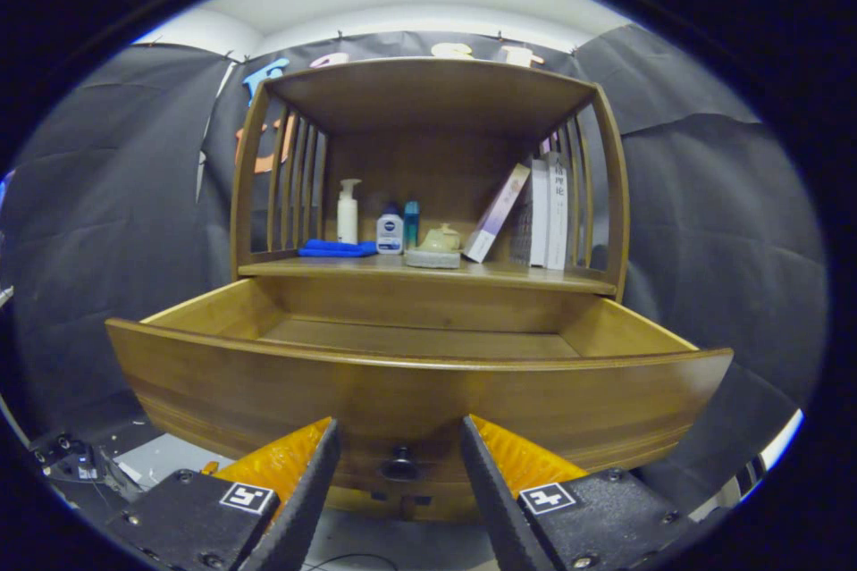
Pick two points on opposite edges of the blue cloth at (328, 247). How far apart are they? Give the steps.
Physical size ≈ 15.8 cm
Edge pixels: (301, 247), (375, 249)
Apparent size = sqrt((375 - 301)^2 + (249 - 247)^2) = 74 px
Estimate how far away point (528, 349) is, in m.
0.39
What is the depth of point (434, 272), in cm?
34.9
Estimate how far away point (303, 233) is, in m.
0.60
